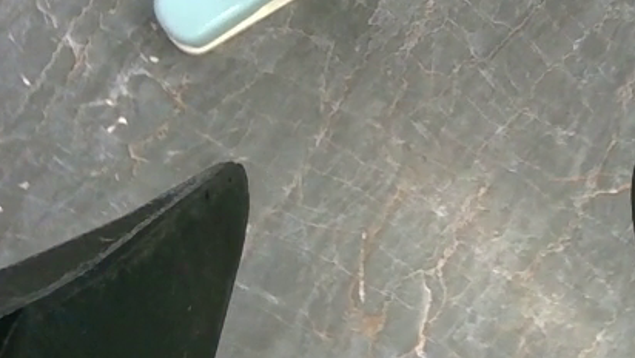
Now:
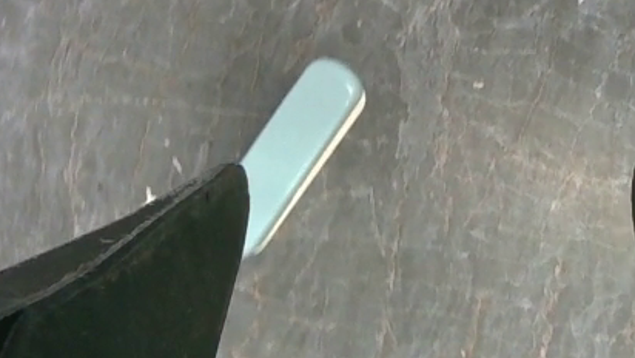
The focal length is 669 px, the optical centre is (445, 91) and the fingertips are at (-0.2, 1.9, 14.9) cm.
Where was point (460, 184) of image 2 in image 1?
[420, 73]
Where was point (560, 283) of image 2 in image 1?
[480, 204]
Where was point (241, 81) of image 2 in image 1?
out of view
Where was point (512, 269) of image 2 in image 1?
[440, 173]
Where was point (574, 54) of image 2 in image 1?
[566, 1]
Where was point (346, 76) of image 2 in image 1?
out of view
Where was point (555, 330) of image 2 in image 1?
[459, 248]
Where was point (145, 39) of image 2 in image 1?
out of view
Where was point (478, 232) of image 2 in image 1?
[420, 125]
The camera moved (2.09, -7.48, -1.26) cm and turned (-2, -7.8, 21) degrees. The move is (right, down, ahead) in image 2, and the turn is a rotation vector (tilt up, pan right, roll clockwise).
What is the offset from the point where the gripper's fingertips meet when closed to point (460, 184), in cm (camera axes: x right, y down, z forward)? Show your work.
Match in image 1: (420, 73)
Lens distortion: small
Corrected for the turn = (420, 73) rotated by (2, 7.8, -21) degrees = (500, 44)
Disparity in y = 44 - 184 = -140 px
Pixels from centre = 44 - 91 = -47 px
Depth = (focal length × move down - pixels from centre × move ahead) / disparity = (669 × (-7.48) - (-47) × (-1.26)) / (-140) = (-5004.12 - 59.22) / (-140) = -5063.34 / (-140) = 36.2 cm
Right of the camera = (x - centre x) × depth / focal length = (460 - 445) × 36.2 / 669 = 0.8 cm
Down from the camera = (y - centre y) × depth / focal length = (184 - 91) × 36.2 / 669 = 5.0 cm
From the fingertips = (right, down, depth) - fingertips = (0.8, 5.0, 36.2) - (-0.2, 1.9, 14.9) = (1.0, 3.1, 21.3) cm
Between the fingers? no
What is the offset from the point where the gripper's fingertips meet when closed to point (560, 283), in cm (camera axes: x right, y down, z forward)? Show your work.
Match in image 1: (480, 204)
Lens distortion: small
Corrected for the turn = (480, 204) rotated by (2, 7.8, -21) degrees = (605, 146)
Disparity in y = 146 - 283 = -137 px
Pixels from centre = 146 - 91 = 55 px
Depth = (focal length × move down - pixels from centre × move ahead) / disparity = (669 × (-7.48) - 55 × (-1.26)) / (-137) = (-5004.12 - (-69.3)) / (-137) = -4934.82 / (-137) = 36.0 cm
Right of the camera = (x - centre x) × depth / focal length = (560 - 445) × 36.0 / 669 = 6.2 cm
Down from the camera = (y - centre y) × depth / focal length = (283 - 91) × 36.0 / 669 = 10.3 cm
From the fingertips = (right, down, depth) - fingertips = (6.2, 10.3, 36.0) - (-0.2, 1.9, 14.9) = (6.4, 8.4, 21.1) cm
Between the fingers? no
